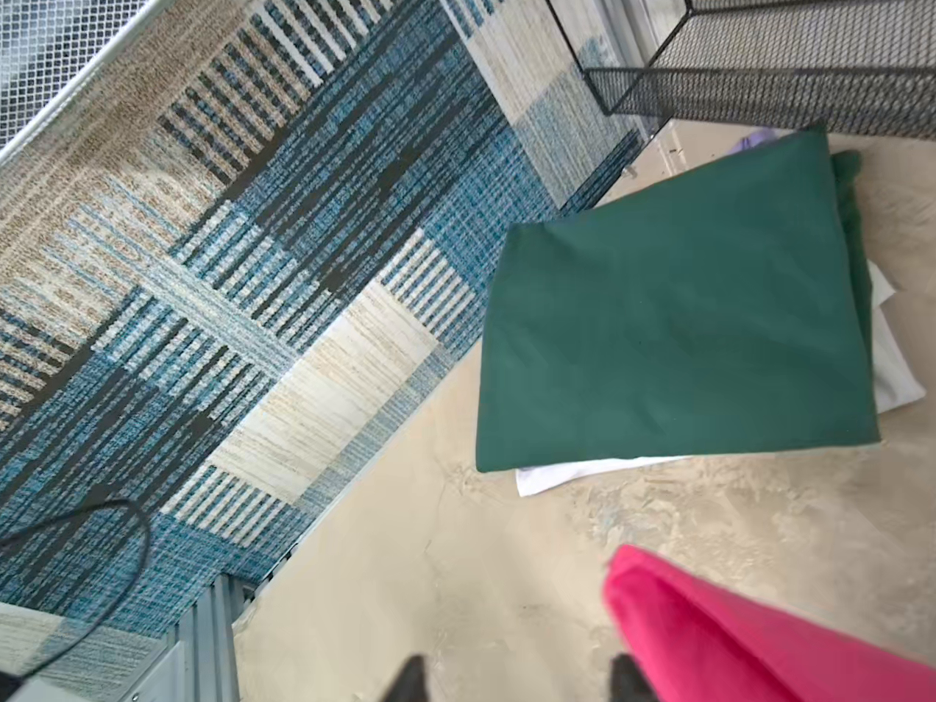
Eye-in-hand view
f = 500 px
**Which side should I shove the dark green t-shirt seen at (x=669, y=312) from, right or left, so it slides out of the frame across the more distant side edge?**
right

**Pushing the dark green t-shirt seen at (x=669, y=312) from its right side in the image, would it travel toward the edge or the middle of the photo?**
the middle

